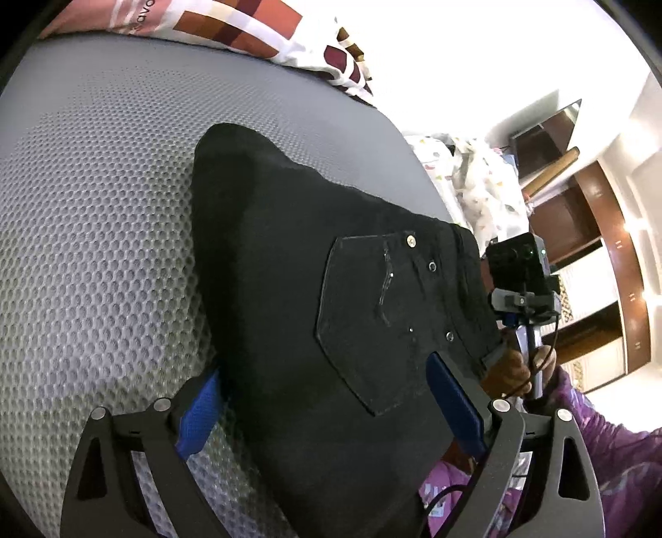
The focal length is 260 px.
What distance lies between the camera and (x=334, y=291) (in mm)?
132

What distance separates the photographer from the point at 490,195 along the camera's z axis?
73.6cm

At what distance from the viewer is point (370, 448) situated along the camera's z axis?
0.369ft

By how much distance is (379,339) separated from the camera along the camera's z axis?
0.141 meters

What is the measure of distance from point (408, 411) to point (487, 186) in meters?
0.937

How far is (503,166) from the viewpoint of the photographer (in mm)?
746

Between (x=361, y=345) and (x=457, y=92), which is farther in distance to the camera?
(x=457, y=92)

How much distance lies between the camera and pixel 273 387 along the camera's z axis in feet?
0.322

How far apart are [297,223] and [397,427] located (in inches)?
4.95

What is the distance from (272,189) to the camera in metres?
0.116

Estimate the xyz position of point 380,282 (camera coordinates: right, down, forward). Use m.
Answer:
(0.029, 0.002, 0.152)

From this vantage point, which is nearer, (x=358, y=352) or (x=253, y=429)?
(x=253, y=429)

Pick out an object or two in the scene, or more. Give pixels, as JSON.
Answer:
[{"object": "patterned pillow", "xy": [232, 29]}, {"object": "grey mesh mattress", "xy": [103, 231]}]

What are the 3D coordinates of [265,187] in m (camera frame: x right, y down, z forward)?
(-0.032, -0.044, 0.114)

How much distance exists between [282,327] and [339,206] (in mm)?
76

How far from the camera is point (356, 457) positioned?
106mm

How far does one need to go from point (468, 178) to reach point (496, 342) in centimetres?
81.2

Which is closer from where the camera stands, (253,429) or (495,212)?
(253,429)
